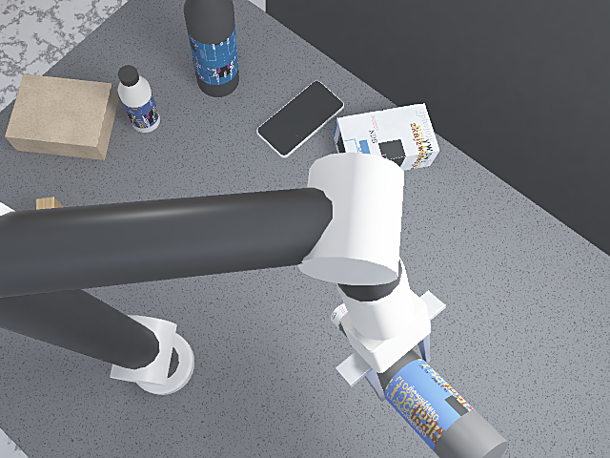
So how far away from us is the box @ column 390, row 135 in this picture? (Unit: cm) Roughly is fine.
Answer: I'd estimate 95 centimeters.
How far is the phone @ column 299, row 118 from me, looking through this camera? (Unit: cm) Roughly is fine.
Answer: Looks like 101 centimeters.
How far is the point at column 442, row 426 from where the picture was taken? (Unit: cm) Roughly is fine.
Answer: I'd estimate 58 centimeters.
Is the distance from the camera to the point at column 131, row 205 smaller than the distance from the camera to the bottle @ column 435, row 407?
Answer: yep
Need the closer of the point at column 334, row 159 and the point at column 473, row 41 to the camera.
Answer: I'd say the point at column 334, row 159.
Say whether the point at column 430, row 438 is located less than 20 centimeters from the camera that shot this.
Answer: nope
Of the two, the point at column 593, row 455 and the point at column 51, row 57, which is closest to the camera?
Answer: The point at column 593, row 455 sits closer.
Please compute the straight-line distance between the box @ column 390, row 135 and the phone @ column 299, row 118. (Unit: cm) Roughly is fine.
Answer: My estimate is 16 centimeters.
